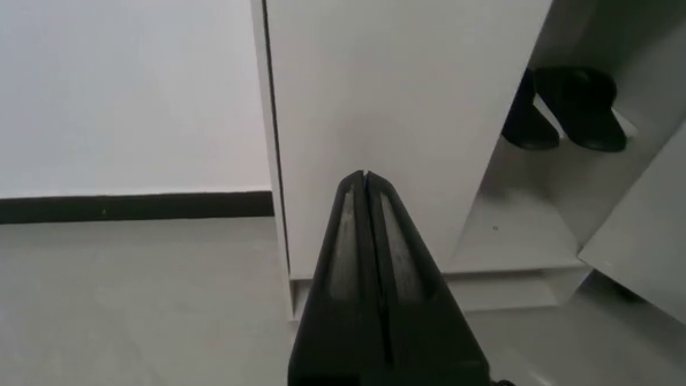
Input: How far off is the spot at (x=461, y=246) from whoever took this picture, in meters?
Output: Around 0.578 m.
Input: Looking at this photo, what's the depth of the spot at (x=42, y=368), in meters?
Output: Around 0.542 m.
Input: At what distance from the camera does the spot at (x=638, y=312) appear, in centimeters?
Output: Around 65.3 cm.
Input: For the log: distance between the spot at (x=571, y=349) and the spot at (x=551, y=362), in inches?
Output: Around 1.8 in.
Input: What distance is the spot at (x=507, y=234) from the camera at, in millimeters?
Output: Around 600 mm.
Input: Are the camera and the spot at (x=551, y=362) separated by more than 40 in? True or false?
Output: False.
